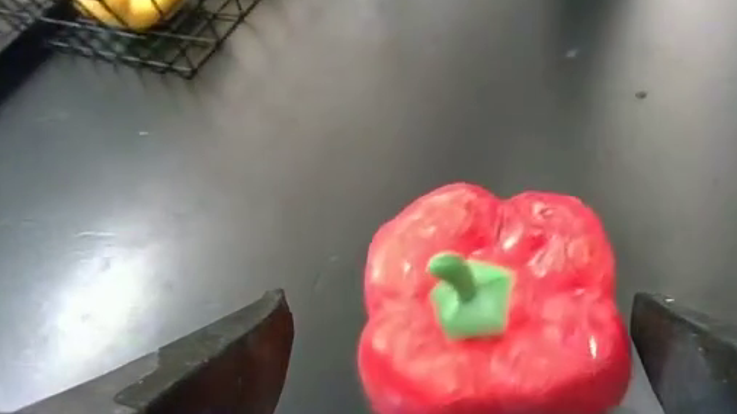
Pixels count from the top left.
From the camera's view, is it untrue that the yellow bell pepper near column 122, row 12 is not to the left of the red bell pepper near column 494, row 350?
yes
Shove the yellow bell pepper near column 122, row 12 toward the red bell pepper near column 494, row 350: does it go left or right in this picture?
right
Is it correct to say that the red bell pepper near column 494, row 350 sits nearer to the camera than the yellow bell pepper near column 122, row 12?
yes
With a dark bar growing down from the image's top, would the red bell pepper near column 494, row 350 stay uncovered longer than the yellow bell pepper near column 122, row 12?
yes
